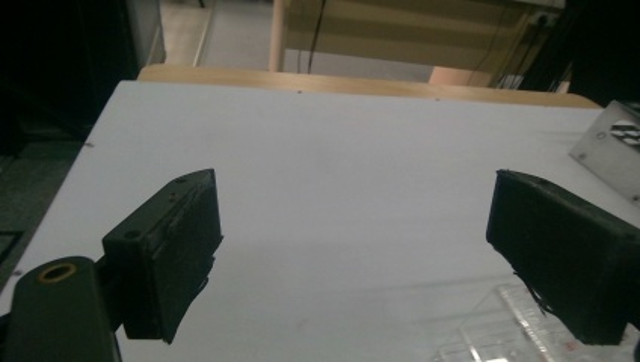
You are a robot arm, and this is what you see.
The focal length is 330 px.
[INFO] point <310, 55> depth: 60.5 inches
[INFO] estimated depth of the well plate at pixel <515, 334>: 8.0 inches
[INFO] nearest to cam (point <280, 279>|point <320, 133>): point <280, 279>
[INFO] distance from camera to point <139, 195>: 9.4 inches
